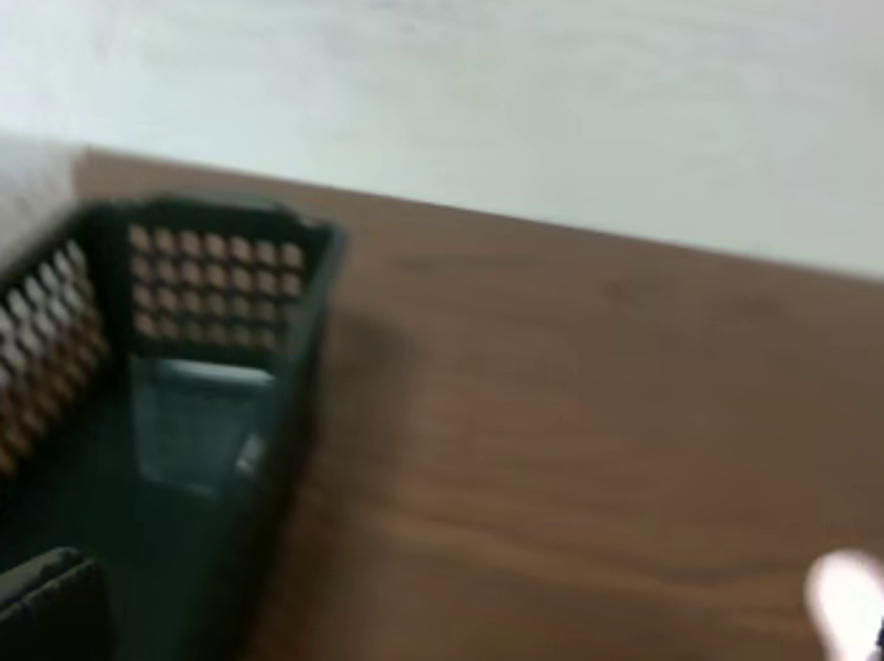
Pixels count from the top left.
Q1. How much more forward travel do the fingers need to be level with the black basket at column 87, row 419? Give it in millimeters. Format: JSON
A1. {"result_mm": 244}

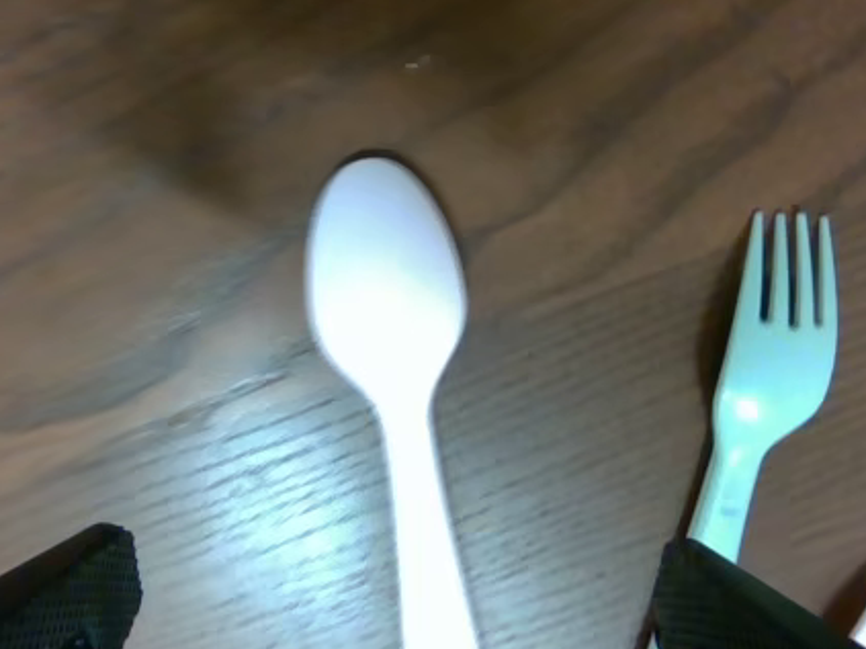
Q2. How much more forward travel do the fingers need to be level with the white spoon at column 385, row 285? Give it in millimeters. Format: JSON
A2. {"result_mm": 67}

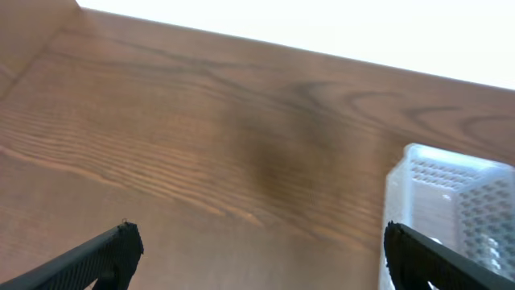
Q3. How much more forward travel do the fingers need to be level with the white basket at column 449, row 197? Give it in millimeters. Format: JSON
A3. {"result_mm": 248}

